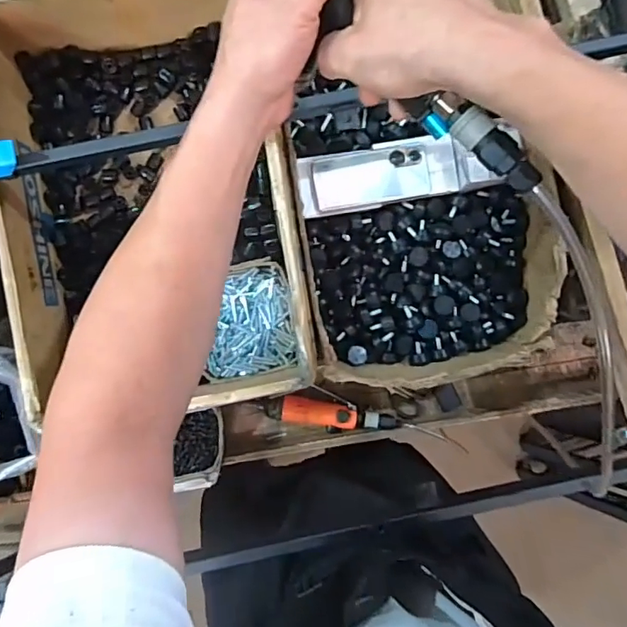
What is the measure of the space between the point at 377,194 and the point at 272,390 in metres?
0.308

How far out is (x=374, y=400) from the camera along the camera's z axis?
2.832 ft

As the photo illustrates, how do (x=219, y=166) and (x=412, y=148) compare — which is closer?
(x=219, y=166)

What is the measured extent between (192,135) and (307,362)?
343mm

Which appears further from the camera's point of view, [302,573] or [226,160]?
[302,573]

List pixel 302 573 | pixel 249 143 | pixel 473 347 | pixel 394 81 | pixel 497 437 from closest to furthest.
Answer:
pixel 394 81
pixel 249 143
pixel 302 573
pixel 473 347
pixel 497 437

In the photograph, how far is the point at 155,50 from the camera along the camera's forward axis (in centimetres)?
73.4

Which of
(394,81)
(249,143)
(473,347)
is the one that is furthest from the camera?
(473,347)

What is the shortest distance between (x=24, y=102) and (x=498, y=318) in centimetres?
73.5

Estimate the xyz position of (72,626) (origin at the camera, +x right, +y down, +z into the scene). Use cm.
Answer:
(-11.2, 14.5, 23.6)

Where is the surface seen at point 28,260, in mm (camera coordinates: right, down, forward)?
(-363, -68, 627)

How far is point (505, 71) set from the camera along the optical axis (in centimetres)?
28.5

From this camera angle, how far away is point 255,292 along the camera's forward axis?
71.9 cm

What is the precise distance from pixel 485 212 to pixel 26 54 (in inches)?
27.18

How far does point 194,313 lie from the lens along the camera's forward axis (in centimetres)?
35.4

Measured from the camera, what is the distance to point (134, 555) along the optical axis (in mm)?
261

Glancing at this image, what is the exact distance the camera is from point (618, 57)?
67.3 cm

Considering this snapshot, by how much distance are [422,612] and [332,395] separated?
1.391 ft

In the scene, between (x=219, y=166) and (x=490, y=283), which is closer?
(x=219, y=166)

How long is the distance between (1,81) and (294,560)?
0.695 m

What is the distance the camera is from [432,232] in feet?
2.446

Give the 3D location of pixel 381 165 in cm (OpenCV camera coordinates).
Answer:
(9.2, -20.4, 71.6)

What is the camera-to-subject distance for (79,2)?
607 millimetres
